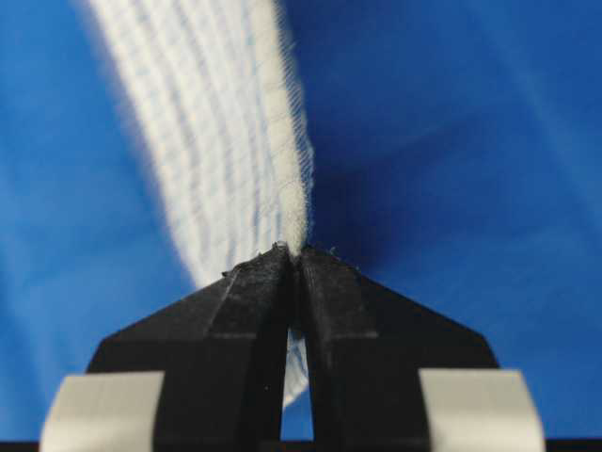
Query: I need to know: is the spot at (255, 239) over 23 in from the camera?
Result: No.
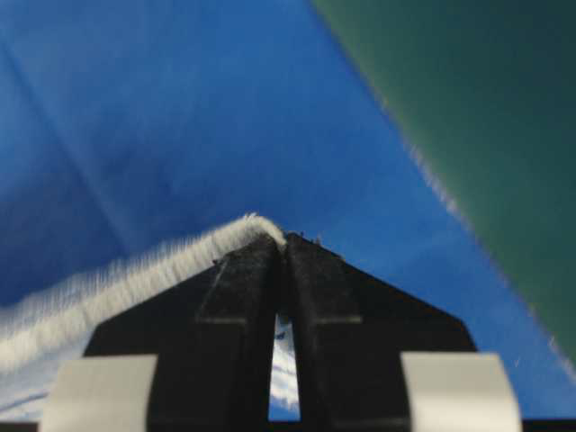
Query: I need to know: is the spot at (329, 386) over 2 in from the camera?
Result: Yes.
